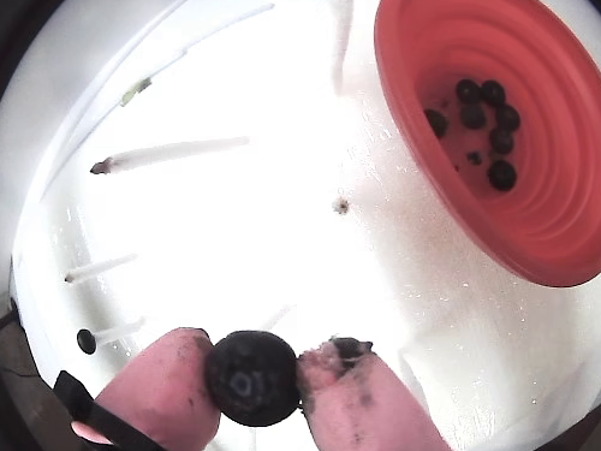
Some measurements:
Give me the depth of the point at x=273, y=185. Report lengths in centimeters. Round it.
20 cm.

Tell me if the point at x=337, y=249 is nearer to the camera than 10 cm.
No.

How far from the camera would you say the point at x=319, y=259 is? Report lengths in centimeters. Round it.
19 cm.

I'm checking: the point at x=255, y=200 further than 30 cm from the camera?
No.

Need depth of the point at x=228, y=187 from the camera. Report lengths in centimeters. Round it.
19 cm.

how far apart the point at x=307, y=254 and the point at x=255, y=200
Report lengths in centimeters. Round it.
3 cm.

